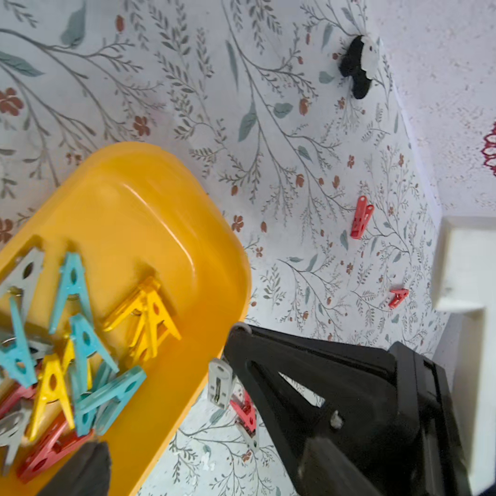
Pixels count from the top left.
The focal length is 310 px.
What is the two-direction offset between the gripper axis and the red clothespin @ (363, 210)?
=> Move 21.8cm to the right and 3.4cm down.
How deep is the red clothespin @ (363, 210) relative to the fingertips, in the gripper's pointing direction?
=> Around 39.0cm to go.
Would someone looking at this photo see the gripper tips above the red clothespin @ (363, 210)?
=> No.
